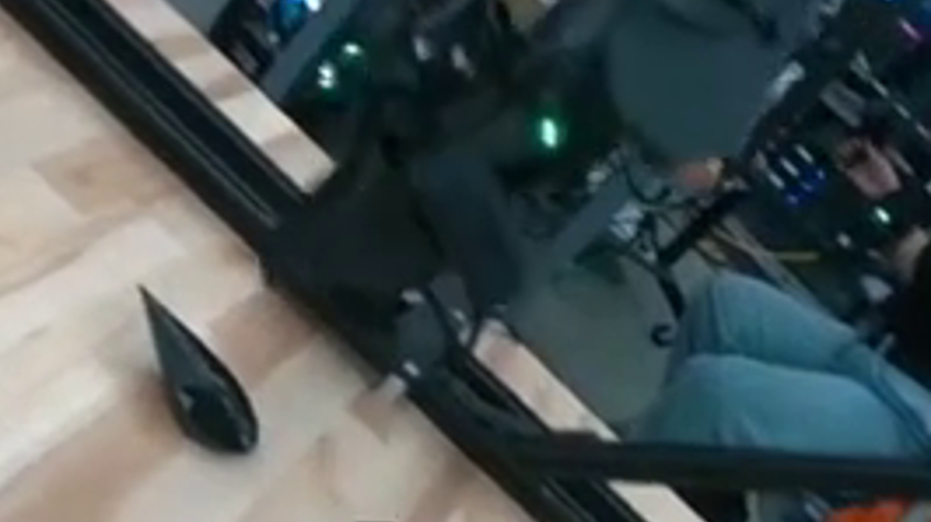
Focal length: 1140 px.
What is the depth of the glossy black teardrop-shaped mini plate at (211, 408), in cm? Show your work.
True size ≈ 9.1 cm
Opposite edges: (145, 307), (242, 453)
Apparent size = √((242 − 145)² + (453 − 307)²) = 175 px
Depth = focal length × true size / apparent size = 1140 × 9.1 / 175 = 59.3 cm
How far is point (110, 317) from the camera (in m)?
0.594
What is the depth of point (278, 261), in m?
0.722
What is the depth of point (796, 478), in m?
0.662
